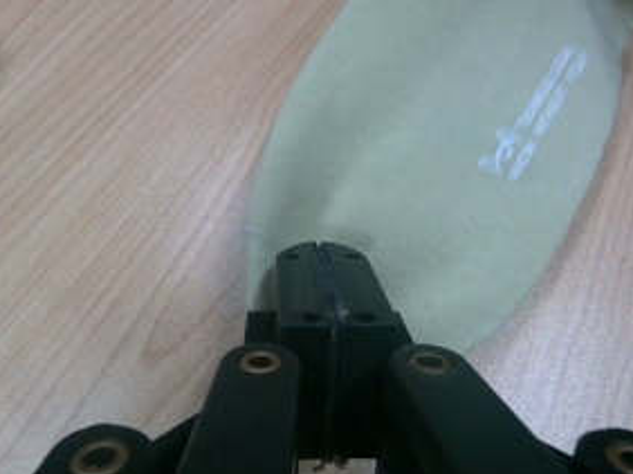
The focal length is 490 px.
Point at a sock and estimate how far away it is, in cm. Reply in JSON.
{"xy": [434, 144], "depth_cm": 11.8}
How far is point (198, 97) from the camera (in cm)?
15.0
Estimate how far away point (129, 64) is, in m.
0.16
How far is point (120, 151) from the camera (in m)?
0.14
